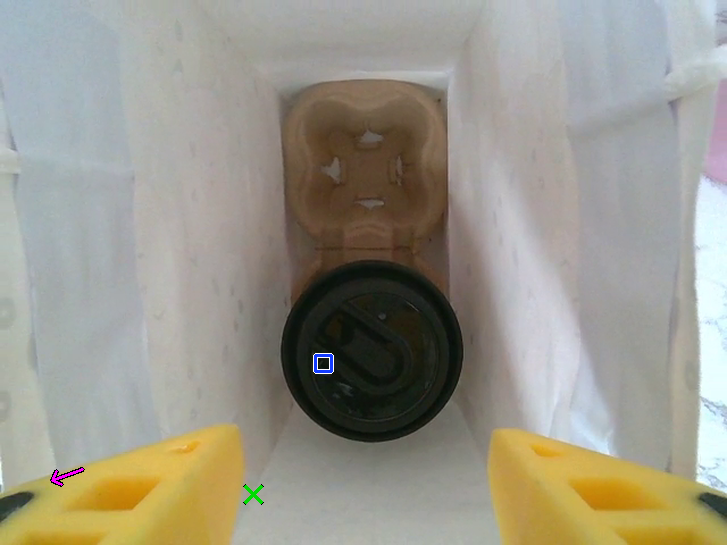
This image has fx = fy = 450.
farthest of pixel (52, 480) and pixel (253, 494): Pixel (253, 494)
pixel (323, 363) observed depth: 8.2 inches
